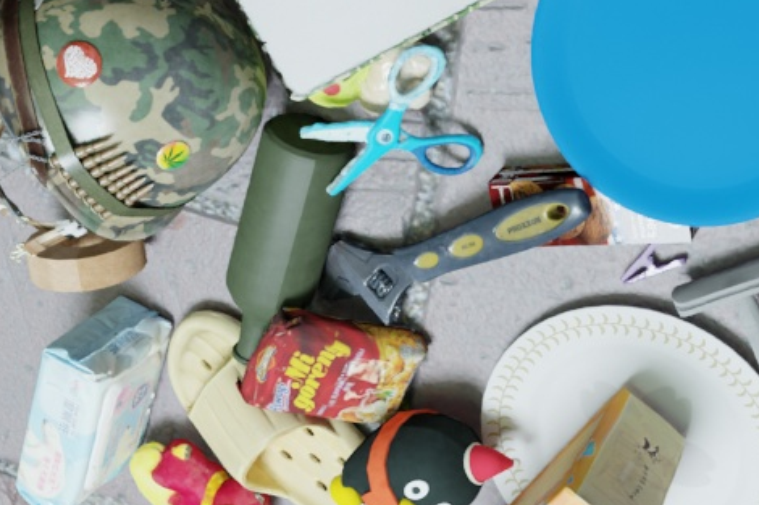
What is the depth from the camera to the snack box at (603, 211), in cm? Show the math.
Edge pixels: (489, 181), (694, 236)
Actual span across the line of sight: about 14.9 cm
Apparent span = sqrt((694 - 489)^2 + (236 - 181)^2) = 212 px
Focal length: about 1480 px
Depth = focal length * actual span / apparent span = 1480 * 14.9 / 212 = 104.0 cm
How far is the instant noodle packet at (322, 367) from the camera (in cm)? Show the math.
Edge pixels: (250, 356), (410, 385)
Actual span across the line of sight: about 12.6 cm
Apparent span = sqrt((410 - 250)^2 + (385 - 356)^2) = 163 px
Depth = focal length * actual span / apparent span = 1480 * 12.6 / 163 = 114.4 cm
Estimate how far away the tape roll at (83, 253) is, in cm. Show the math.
Edge pixels: (23, 257), (146, 257)
Actual span across the line of sight: about 9.9 cm
Apparent span = 146 - 23 = 123 px
Depth = focal length * actual span / apparent span = 1480 * 9.9 / 123 = 119.1 cm
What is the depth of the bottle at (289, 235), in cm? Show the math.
Edge pixels: (310, 114), (246, 359)
Actual span across the line of sight: about 19.4 cm
Apparent span = sqrt((310 - 246)^2 + (359 - 114)^2) = 253 px
Depth = focal length * actual span / apparent span = 1480 * 19.4 / 253 = 113.5 cm
